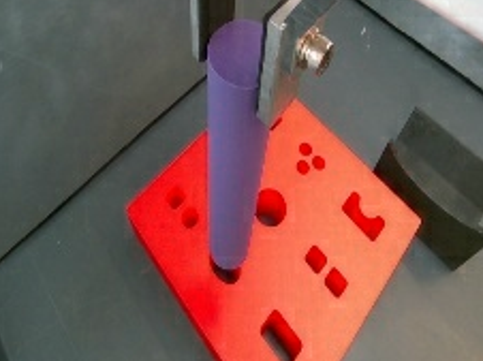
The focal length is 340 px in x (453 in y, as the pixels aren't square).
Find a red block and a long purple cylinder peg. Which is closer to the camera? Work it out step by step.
Red block: pixel (360, 291), depth ≈ 32.6 cm
Long purple cylinder peg: pixel (231, 163), depth ≈ 18.0 cm
Compare the depths: 18.0 < 32.6
Answer: long purple cylinder peg
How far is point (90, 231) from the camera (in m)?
0.406
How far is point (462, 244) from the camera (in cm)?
35.8
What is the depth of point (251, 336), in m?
0.308
